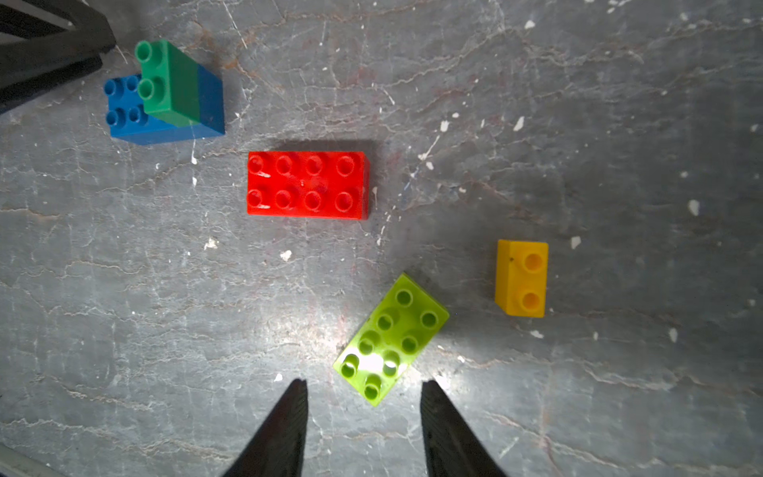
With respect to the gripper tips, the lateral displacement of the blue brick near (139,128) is 5.0 inches to the left.
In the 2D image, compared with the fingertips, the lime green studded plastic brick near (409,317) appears higher.
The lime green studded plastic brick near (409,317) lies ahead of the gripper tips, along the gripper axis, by 1.7 inches.
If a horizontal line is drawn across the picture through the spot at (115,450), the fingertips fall above it.
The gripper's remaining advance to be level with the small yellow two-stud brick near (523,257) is 1.5 inches.
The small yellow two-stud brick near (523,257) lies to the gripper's right.
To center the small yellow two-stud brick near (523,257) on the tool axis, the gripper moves 2.6 inches to the right and 1.2 inches up.
